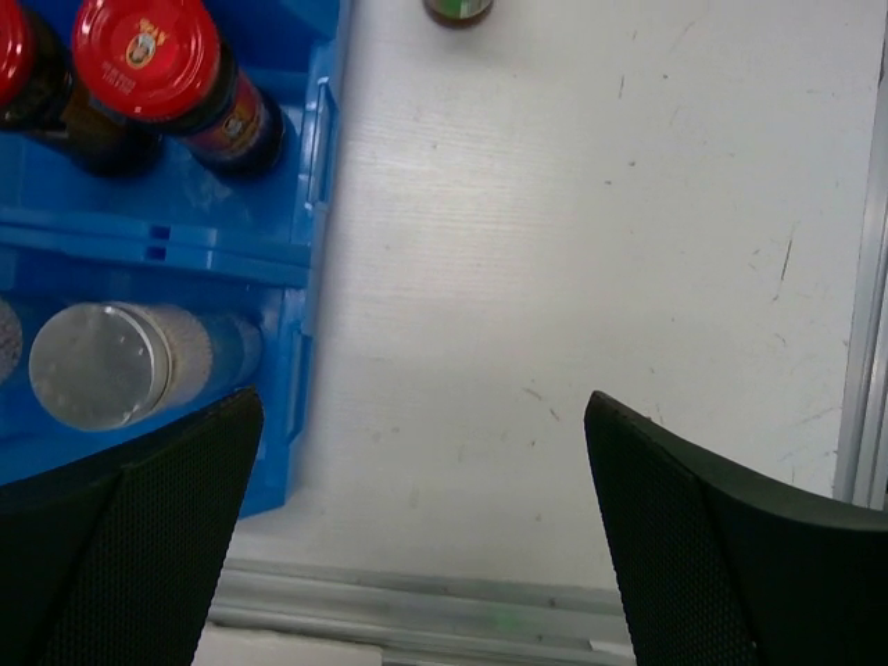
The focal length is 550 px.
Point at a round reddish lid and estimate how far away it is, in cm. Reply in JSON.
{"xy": [146, 54], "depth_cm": 24.9}
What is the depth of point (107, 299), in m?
0.388
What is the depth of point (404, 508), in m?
0.399
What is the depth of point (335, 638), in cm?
40.2
